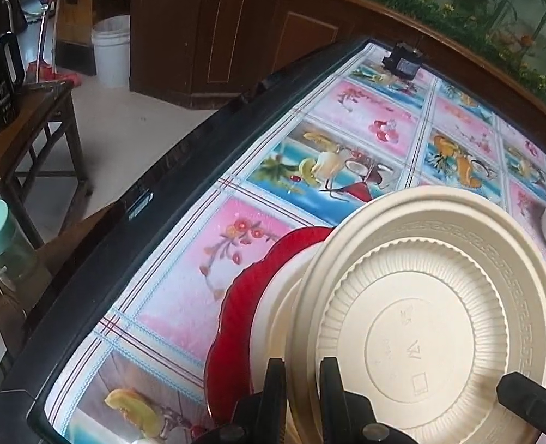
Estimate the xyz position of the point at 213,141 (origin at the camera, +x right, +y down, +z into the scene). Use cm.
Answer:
(-5.6, -7.8, 31.1)

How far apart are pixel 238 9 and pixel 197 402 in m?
1.487

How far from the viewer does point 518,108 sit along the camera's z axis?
102.8cm

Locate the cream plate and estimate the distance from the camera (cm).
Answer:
(437, 327), 15.7 cm

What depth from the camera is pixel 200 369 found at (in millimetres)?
181

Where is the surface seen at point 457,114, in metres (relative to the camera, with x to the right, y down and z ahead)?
(0.316, -0.204, 0.508)

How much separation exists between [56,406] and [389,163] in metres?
0.366

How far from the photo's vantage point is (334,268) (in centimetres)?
12.1

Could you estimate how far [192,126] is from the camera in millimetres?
1497

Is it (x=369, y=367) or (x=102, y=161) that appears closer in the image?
(x=369, y=367)

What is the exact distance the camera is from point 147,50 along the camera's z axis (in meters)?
1.420

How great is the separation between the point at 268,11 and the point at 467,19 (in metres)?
0.805

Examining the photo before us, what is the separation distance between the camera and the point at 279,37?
1.321 meters

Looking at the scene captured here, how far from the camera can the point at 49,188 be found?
1.088m

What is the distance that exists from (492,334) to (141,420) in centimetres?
20.3

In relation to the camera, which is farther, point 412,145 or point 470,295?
point 412,145

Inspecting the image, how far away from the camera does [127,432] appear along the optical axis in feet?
0.479

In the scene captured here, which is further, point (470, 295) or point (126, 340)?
point (126, 340)
